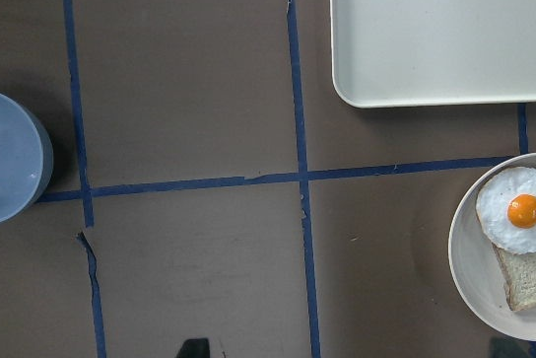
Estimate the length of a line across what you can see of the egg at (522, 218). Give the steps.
Physical size ≈ 8.7 cm
Endpoints: (516, 168), (527, 252)
Size in the image = √((527 - 516)² + (252 - 168)²) = 85 px
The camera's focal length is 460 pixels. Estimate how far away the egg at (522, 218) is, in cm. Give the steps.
Distance from the camera = focal length × physical size / size in the image = 460 × 8.7 / 85 = 47.1 cm
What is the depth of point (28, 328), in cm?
51.1
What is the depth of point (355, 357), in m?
0.51
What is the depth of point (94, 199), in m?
0.50
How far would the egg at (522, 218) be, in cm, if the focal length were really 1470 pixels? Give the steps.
Distance from the camera = focal length × physical size / size in the image = 1470 × 8.7 / 85 = 150.5 cm
